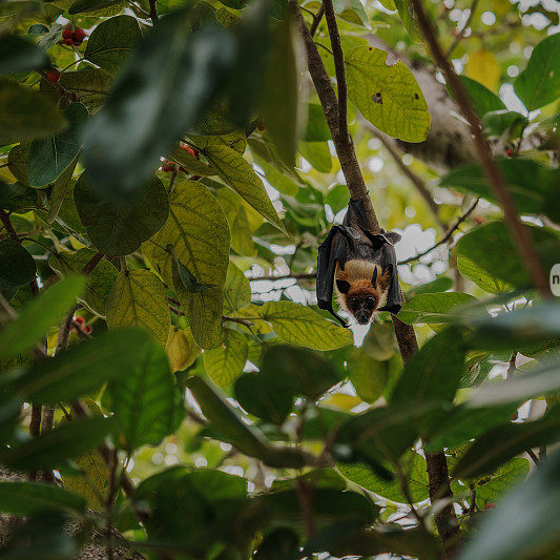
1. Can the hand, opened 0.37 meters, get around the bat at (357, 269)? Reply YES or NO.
YES
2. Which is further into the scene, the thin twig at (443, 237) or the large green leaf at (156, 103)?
The thin twig
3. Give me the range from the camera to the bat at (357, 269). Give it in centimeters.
168.8 centimeters
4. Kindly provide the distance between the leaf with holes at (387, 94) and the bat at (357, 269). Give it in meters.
0.548 meters
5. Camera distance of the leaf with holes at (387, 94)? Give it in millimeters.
1193 millimeters
